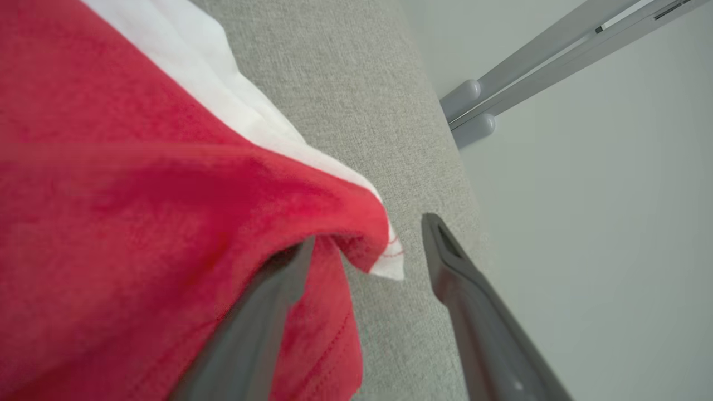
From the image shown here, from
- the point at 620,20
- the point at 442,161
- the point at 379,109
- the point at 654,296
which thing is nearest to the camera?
the point at 379,109

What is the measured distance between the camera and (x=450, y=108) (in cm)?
52.6

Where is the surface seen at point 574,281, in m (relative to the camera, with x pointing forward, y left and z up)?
(0.441, -0.357, -0.135)

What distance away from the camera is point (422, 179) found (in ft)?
0.594

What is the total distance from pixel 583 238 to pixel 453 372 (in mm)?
395

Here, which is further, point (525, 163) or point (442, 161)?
point (525, 163)

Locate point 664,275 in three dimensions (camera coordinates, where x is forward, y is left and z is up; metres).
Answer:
(0.346, -0.411, -0.102)

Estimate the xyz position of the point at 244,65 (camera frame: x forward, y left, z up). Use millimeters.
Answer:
(130, 53, 64)

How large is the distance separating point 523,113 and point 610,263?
26.0cm

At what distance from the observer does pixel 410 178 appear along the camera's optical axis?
0.569 ft

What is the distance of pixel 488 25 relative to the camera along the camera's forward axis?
0.442m

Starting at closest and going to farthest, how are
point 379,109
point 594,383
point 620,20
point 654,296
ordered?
point 379,109, point 620,20, point 654,296, point 594,383

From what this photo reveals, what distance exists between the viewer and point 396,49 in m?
0.204

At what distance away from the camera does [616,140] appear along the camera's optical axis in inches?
13.89

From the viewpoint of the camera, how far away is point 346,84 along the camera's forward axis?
16.2cm

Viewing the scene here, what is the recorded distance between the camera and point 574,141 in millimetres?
393

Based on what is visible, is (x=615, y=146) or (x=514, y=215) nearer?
(x=615, y=146)

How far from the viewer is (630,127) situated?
0.338m

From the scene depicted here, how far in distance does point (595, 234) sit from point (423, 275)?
0.400 meters

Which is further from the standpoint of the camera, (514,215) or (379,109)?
(514,215)

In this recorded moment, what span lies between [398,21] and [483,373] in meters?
0.250

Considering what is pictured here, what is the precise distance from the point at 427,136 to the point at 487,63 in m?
0.363

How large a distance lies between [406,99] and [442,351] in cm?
16.2
